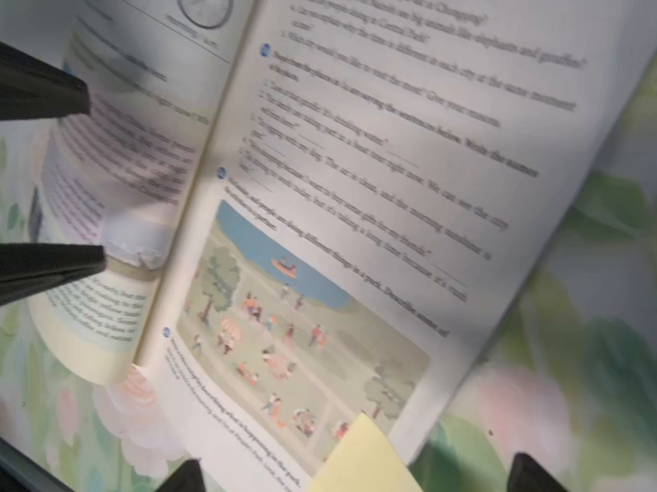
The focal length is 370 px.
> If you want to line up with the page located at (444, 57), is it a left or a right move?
right
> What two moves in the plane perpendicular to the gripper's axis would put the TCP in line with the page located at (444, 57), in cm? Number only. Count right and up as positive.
[4.1, 9.0]
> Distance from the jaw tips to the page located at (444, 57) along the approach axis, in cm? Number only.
10.8
